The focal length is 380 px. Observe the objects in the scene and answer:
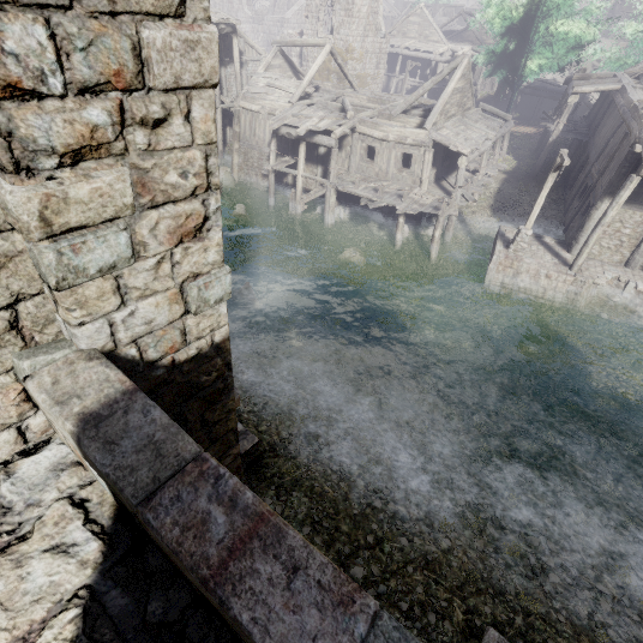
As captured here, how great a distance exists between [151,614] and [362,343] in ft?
45.5

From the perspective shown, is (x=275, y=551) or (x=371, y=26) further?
(x=371, y=26)

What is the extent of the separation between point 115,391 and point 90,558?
3.51ft

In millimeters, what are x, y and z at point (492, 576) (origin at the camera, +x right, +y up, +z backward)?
(3777, -5657, -8454)

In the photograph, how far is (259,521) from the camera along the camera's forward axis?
6.40ft

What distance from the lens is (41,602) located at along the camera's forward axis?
2.15 meters

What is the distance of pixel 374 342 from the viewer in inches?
625

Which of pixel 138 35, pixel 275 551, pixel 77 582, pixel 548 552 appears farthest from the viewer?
pixel 548 552

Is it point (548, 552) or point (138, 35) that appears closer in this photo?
point (138, 35)

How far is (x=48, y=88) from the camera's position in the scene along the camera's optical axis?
5.97ft

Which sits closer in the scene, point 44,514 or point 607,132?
point 44,514

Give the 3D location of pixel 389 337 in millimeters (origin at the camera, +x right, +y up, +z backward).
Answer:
(2827, -700, -16253)

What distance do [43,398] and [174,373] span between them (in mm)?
1206

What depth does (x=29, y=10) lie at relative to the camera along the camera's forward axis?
1.65 m

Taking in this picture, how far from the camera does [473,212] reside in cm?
2584

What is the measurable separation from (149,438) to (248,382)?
10876mm

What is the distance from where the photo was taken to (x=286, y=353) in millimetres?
14722

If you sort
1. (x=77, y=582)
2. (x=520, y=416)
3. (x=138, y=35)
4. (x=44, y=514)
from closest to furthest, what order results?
(x=138, y=35) → (x=77, y=582) → (x=44, y=514) → (x=520, y=416)

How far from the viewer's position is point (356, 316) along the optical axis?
57.0 ft

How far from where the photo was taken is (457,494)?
10.4 metres

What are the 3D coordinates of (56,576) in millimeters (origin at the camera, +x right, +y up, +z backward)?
(-1633, -1572, -2256)

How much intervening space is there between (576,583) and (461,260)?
53.5ft

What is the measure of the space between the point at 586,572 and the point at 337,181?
21081 millimetres
